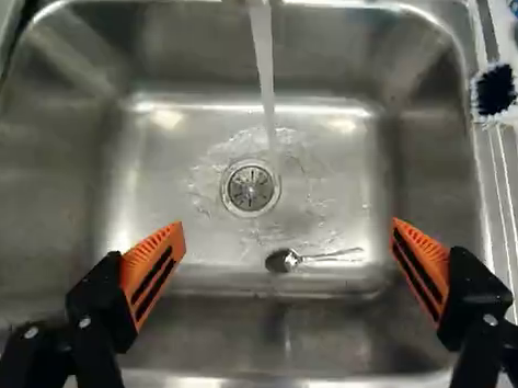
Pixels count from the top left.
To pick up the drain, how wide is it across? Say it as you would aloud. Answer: ten centimetres
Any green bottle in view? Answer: nope
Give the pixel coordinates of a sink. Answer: (45, 145)
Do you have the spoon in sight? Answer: yep
